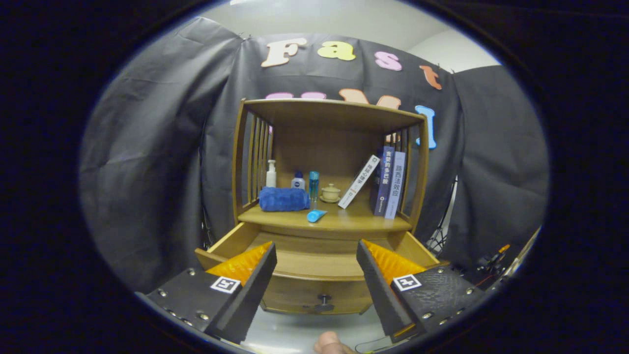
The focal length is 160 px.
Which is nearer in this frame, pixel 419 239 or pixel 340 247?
pixel 340 247

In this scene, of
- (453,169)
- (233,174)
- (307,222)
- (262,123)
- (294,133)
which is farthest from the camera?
(453,169)

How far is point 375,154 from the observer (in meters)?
0.750

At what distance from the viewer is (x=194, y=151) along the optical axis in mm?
608

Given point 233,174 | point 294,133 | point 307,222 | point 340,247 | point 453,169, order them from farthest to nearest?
point 453,169
point 294,133
point 340,247
point 307,222
point 233,174

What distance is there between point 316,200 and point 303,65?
2.945ft

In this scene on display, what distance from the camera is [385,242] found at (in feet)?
1.724

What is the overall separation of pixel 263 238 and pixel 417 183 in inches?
22.03

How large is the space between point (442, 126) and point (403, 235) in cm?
91.3

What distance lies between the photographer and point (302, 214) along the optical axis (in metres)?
0.518

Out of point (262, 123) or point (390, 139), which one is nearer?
point (262, 123)

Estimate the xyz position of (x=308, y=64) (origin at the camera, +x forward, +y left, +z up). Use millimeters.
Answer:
(705, 60, 814)

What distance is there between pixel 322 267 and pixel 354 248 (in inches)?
6.52

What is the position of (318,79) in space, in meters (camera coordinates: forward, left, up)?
(0.720, 0.002, 0.666)

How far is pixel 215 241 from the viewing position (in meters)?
0.747

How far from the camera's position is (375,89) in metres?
0.743

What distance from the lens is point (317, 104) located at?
1.345 ft

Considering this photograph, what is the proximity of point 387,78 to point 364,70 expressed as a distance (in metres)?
0.158

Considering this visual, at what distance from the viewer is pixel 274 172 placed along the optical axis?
2.217ft

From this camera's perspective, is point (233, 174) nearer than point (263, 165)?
Yes

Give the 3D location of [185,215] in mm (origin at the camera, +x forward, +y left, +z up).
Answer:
(570, 647, -178)

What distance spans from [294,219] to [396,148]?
49.9 centimetres

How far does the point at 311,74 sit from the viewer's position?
71.5 centimetres
